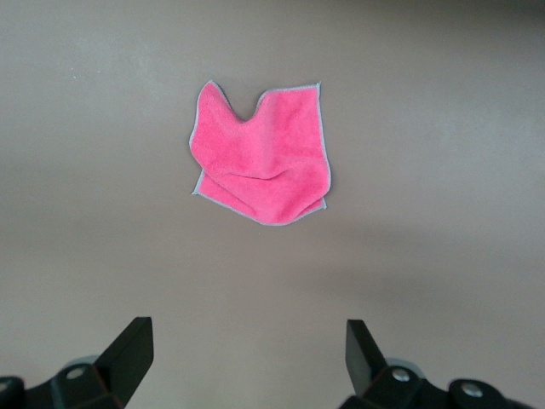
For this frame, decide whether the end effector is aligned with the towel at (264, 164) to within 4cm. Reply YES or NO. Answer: NO.
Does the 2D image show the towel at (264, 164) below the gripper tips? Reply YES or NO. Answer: NO.
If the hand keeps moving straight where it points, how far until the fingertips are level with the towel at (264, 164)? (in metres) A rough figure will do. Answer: 0.36m.
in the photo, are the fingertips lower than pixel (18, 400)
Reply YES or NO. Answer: NO.
